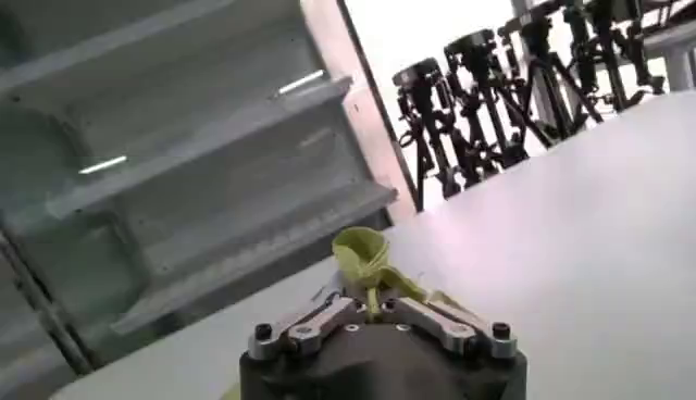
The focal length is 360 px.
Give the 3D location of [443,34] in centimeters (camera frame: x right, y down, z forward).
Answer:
(47.5, -81.4, 174.5)

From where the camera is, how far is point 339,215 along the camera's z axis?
42.07 inches

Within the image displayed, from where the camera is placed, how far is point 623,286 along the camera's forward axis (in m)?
0.277

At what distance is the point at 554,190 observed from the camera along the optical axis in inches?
19.05

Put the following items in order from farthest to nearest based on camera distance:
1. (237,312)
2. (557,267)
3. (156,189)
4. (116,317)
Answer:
(156,189)
(116,317)
(237,312)
(557,267)

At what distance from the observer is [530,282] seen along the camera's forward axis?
1.084ft

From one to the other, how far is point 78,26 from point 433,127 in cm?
129.1

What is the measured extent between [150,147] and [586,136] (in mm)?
1312

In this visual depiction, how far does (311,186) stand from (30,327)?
42.78 inches

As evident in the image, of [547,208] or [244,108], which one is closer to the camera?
[547,208]

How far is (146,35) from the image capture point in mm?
951

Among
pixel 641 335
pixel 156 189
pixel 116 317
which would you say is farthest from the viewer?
pixel 156 189

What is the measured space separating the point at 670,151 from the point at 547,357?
39.1 centimetres

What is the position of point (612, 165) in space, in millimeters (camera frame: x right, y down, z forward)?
(366, -48, 488)

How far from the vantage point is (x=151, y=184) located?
50.28 inches

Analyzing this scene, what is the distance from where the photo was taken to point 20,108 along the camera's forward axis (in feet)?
3.350

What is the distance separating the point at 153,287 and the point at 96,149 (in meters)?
0.531

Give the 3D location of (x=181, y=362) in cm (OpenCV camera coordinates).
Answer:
(-21.7, 21.3, 46.8)

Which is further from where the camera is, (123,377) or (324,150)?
(324,150)

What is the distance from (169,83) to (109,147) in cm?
31.0

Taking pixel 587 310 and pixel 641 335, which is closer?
pixel 641 335

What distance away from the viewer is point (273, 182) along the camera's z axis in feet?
4.456

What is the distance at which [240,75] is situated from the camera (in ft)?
4.351
